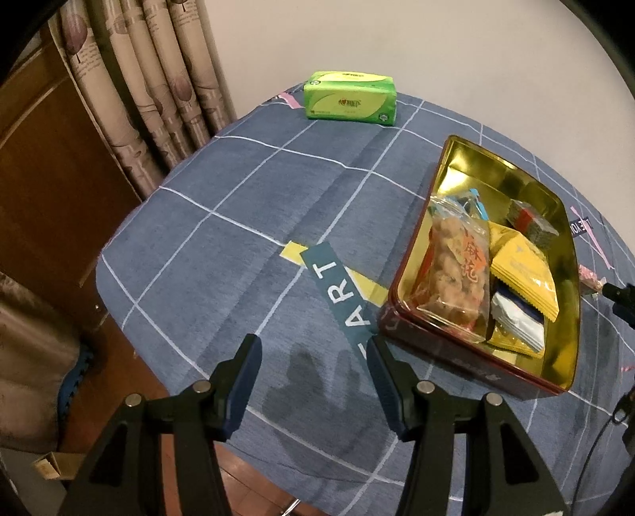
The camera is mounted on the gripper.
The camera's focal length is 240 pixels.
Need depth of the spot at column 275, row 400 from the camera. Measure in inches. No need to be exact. Approx. 6 inches
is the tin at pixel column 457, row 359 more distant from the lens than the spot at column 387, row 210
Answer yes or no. No
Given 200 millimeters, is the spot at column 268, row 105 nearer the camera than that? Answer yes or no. No
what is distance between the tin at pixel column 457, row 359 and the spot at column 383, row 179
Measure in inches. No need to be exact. Approx. 8 inches
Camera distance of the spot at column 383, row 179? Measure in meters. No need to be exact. Approx. 0.24 meters
